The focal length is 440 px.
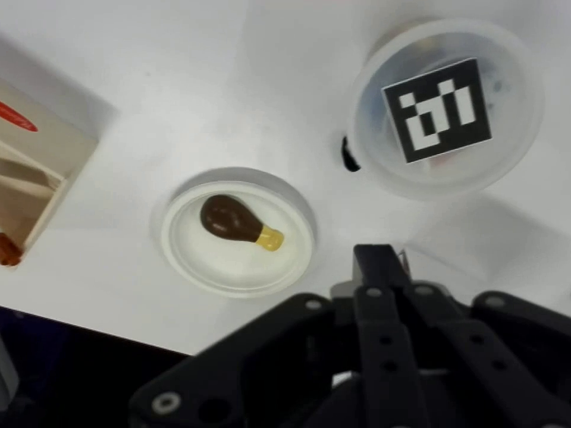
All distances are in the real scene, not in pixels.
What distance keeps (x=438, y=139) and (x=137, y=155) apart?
0.256 m

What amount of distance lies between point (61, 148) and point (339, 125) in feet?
0.746

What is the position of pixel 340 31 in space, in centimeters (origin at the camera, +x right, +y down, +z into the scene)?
(4.0, -13.3, 31.9)

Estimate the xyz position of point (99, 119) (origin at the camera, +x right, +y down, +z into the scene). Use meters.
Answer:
(-0.157, -0.079, 0.373)

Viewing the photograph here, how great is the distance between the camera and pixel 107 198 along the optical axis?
42.3 centimetres

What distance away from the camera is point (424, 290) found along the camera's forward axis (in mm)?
127

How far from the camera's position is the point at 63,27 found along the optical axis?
1.074ft

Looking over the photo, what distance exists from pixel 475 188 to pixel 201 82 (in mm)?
221

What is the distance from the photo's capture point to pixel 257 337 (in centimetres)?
10.6

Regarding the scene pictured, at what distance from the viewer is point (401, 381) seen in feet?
0.273

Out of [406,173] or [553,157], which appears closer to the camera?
[406,173]

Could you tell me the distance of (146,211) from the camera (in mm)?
432

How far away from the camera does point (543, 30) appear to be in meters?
0.309

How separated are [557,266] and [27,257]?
22.15 inches

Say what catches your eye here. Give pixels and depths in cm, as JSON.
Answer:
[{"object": "lid", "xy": [436, 110], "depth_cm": 26.8}]

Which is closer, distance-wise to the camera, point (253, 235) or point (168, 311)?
point (253, 235)

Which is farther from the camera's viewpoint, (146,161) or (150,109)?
(146,161)

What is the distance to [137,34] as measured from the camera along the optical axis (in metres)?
0.328
